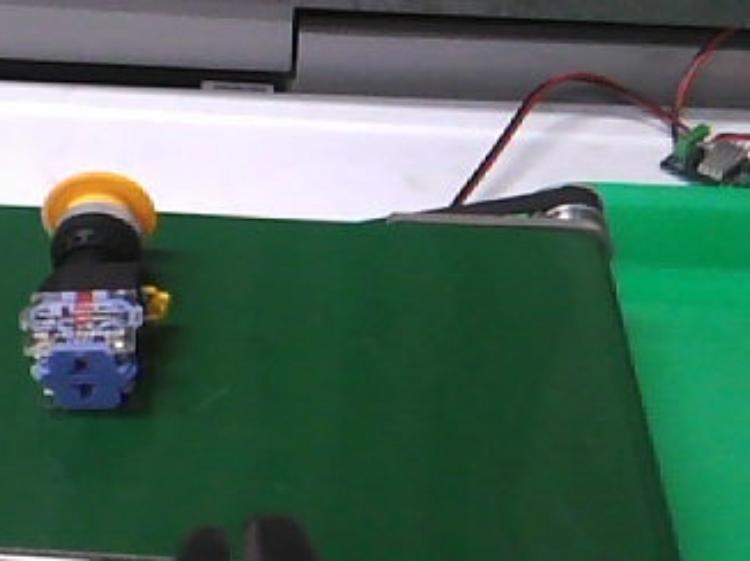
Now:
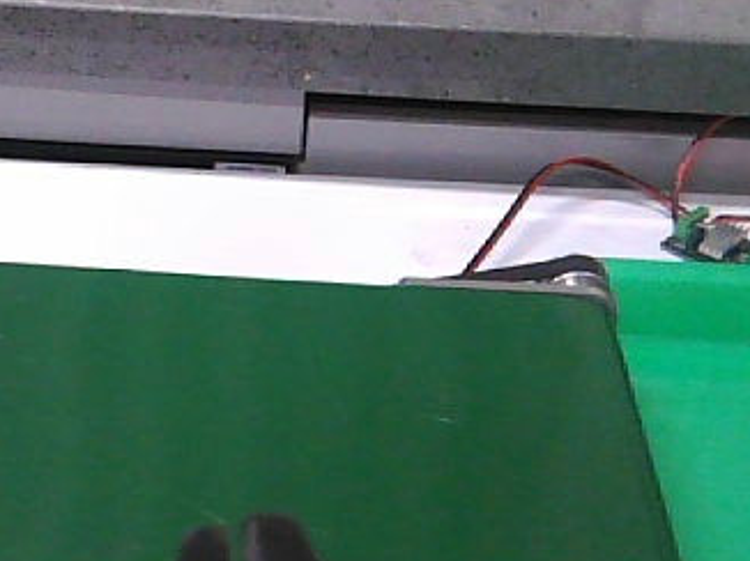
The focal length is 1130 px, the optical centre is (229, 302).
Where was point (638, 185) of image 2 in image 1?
[638, 101]
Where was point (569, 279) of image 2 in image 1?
[563, 212]
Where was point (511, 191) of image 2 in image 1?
[508, 109]
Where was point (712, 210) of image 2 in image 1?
[713, 128]
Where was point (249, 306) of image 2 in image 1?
[234, 246]
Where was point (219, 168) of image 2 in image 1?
[206, 88]
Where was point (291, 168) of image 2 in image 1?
[279, 87]
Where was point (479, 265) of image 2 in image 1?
[471, 192]
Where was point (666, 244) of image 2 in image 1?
[665, 164]
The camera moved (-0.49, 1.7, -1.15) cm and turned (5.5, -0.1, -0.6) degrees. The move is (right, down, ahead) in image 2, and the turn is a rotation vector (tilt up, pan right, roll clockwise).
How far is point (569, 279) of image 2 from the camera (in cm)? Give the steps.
Same point in image 1: (563, 212)
Lens distortion: small
Without the rotation = (563, 212) rotated by (-5.5, 0.1, 0.6) degrees = (565, 324)
Parallax in y = 324 - 279 = 45 px
Pixels from centre = 324 - 302 = 22 px
Depth = (focal length × move down - pixels from centre × move ahead) / parallax = (1130 × 1.7 - 22 × (-1.15)) / 45 = (1921 - (-25.3)) / 45 = 1946.3 / 45 = 43.3 cm
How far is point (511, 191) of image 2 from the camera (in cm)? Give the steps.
Same point in image 1: (508, 109)
Lens distortion: small
Without the rotation = (508, 109) rotated by (-5.5, 0.1, 0.6) degrees = (508, 222)
Parallax in y = 222 - 191 = 31 px
Pixels from centre = 222 - 302 = -80 px
Depth = (focal length × move down - pixels from centre × move ahead) / parallax = (1130 × 1.7 - (-80) × (-1.15)) / 31 = (1921 - 92) / 31 = 1829 / 31 = 59.0 cm
